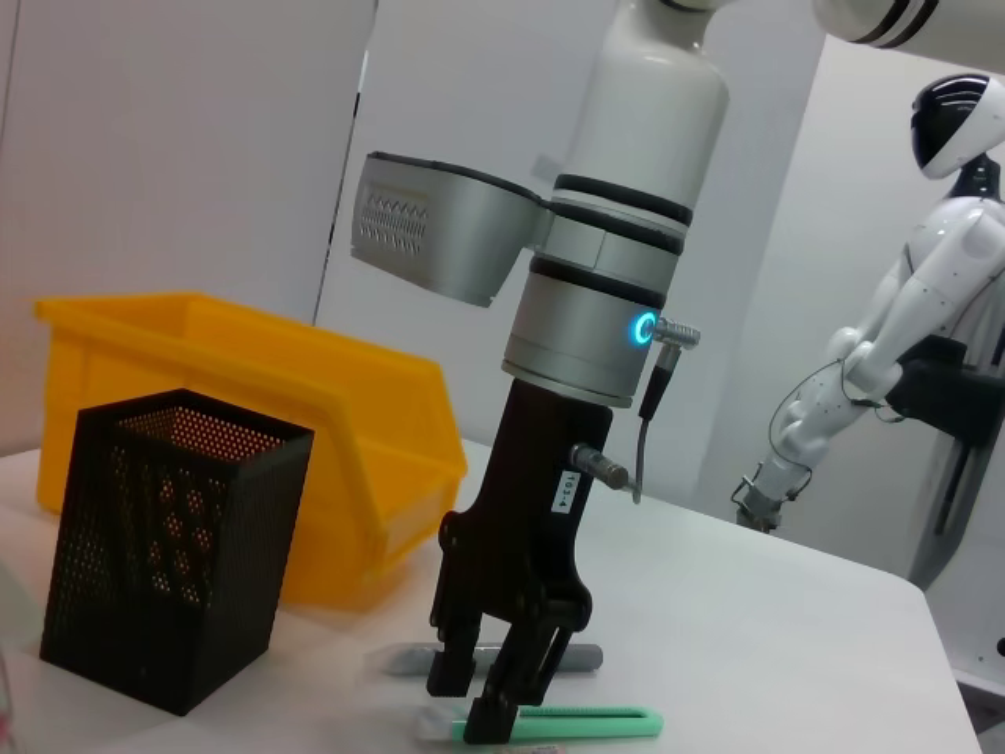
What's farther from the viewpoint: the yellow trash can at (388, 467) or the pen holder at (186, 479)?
The yellow trash can
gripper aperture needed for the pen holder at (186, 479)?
Approx. 9.7 centimeters
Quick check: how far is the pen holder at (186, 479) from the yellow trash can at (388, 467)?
Approx. 23.5 centimeters
